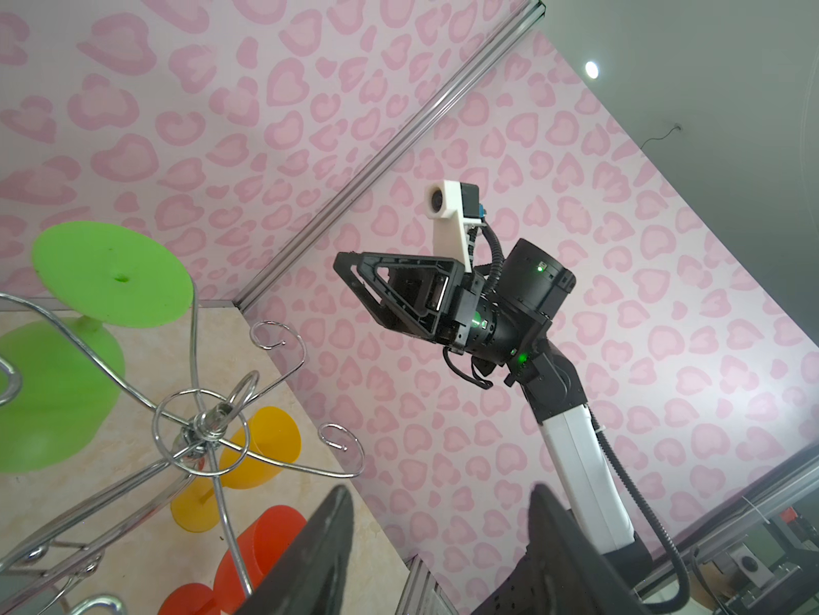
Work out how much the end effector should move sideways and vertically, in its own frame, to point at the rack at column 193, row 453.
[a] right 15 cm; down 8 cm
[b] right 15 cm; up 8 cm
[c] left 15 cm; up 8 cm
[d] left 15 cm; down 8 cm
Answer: d
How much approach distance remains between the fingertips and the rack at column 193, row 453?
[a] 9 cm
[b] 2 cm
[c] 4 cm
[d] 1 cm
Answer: a
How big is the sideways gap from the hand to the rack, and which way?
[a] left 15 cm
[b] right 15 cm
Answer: a
